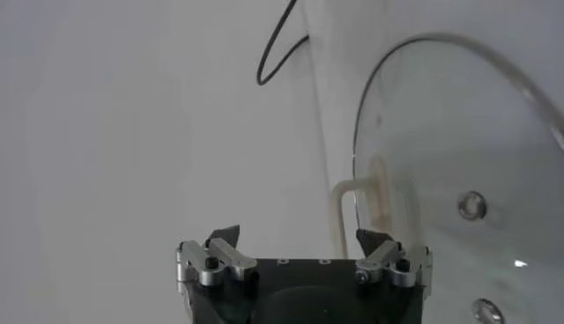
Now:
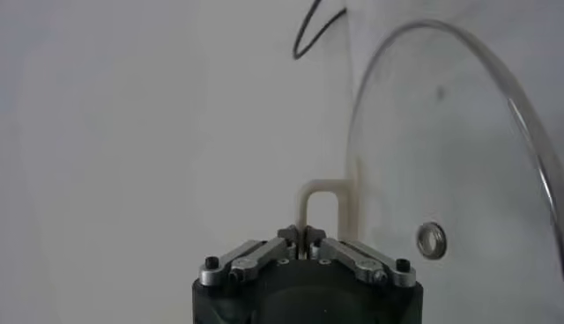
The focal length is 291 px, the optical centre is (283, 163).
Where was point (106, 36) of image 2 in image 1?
[77, 68]
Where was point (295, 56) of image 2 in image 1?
[260, 83]
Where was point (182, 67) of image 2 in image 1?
[154, 95]
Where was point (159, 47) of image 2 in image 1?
[131, 77]
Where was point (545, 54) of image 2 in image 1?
[440, 97]
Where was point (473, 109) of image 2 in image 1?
[401, 137]
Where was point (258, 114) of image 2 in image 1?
[229, 136]
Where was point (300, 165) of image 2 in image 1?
[271, 183]
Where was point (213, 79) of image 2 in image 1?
[184, 106]
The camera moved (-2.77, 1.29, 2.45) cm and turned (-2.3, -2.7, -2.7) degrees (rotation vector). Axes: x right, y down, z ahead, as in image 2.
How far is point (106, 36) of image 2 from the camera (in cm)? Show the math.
Match in image 1: (77, 68)
Lens distortion: small
Corrected for the turn = (77, 68) rotated by (2.3, 2.7, 2.7) degrees = (99, 49)
Disparity in y = 49 - 36 = 13 px
Pixels from centre = 49 - 163 = -114 px
Depth = (focal length · move down - pixels from centre · move ahead) / disparity = (291 · 1.29 - (-114) · 2.45) / 13 = (375.39 - (-279.3)) / 13 = 654.69 / 13 = 50.4 cm
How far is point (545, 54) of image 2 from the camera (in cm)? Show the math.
Match in image 1: (440, 97)
Lens distortion: small
Corrected for the turn = (440, 97) rotated by (2.3, 2.7, 2.7) degrees = (463, 91)
Disparity in x = 463 - 545 = -82 px
Pixels from centre = 463 - 283 = 180 px
Depth = (focal length · move right - pixels from centre · move ahead) / disparity = (291 · (-2.77) - 180 · 2.45) / (-82) = (-806.07 - 441) / (-82) = -1247.07 / (-82) = 15.2 cm
